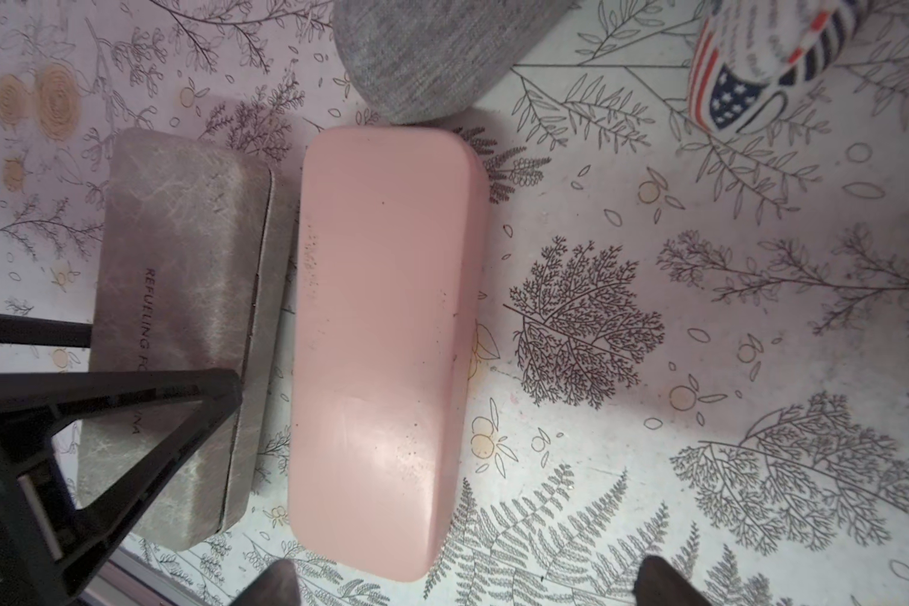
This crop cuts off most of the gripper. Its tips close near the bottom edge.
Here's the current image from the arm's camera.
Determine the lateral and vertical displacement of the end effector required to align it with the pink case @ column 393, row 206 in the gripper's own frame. Go 2.7 centimetres left and 6.8 centimetres up.
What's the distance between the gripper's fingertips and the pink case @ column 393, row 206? Around 11.7 centimetres to the pink case.
